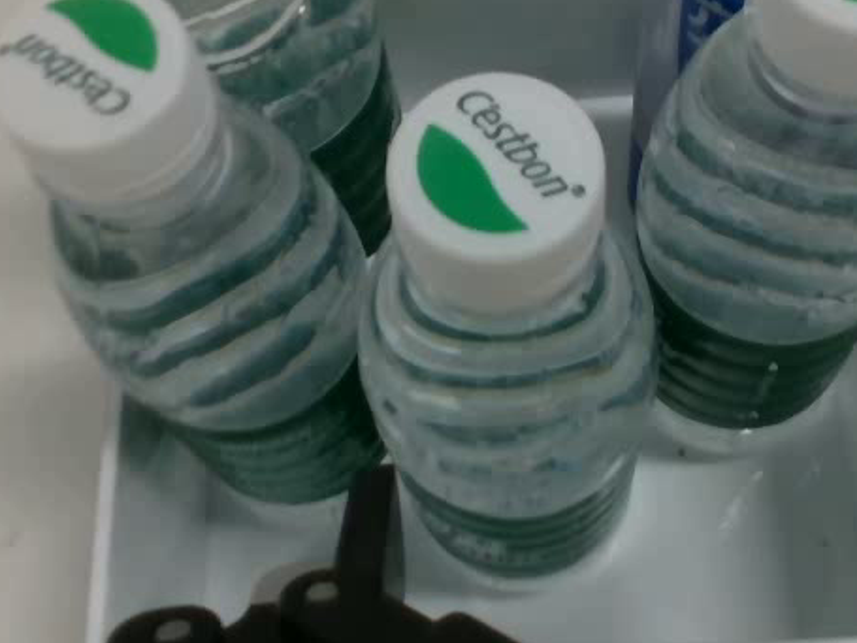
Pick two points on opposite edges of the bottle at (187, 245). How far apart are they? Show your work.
True span ≈ 5.2 cm
Edge pixels: (83, 329), (301, 155)
Span in pixels = sqrt((301 - 83)^2 + (329 - 155)^2) = 279 px
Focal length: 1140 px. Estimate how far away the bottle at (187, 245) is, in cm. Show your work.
Depth = focal length * true span / span in pixels = 1140 * 5.2 / 279 = 21.2 cm
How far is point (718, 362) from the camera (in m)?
0.266
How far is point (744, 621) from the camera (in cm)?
32.3
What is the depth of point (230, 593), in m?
0.332
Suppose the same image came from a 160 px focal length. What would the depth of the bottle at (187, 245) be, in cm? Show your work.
Depth = focal length * true span / span in pixels = 160 * 5.2 / 279 = 3.0 cm
